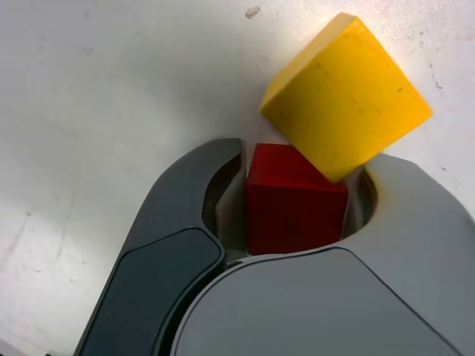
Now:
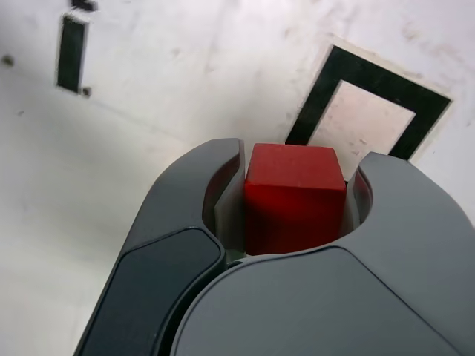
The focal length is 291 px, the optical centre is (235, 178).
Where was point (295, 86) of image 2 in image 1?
out of view
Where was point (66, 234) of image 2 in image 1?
[21, 68]
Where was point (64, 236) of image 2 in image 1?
[17, 71]
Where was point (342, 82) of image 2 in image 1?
out of view
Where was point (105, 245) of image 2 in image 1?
[98, 114]
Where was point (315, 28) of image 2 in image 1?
out of view
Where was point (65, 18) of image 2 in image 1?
out of view
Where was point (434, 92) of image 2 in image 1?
out of view
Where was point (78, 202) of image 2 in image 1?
out of view
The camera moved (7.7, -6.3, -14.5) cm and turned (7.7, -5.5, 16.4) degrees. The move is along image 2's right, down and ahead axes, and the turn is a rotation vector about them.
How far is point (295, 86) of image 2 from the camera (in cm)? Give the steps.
Same point in image 1: out of view, so can't triangulate
Estimated depth ≈ 21.4 cm
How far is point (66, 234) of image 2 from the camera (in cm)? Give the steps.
Same point in image 1: (21, 68)
Lens distortion: small
With the camera's turn undone = (21, 68) rotated by (-7.7, 5.5, -16.4) degrees = (51, 170)
Parallax in y = 170 - 234 = -64 px
Pixels from centre = 170 - 178 = -8 px
Depth = (focal length × move down - pixels from centre × move ahead) / parallax = (291 × (-6.3) - (-8) × (-14.5)) / (-64) = (-1833.3 - 116) / (-64) = -1949.3 / (-64) = 30.5 cm
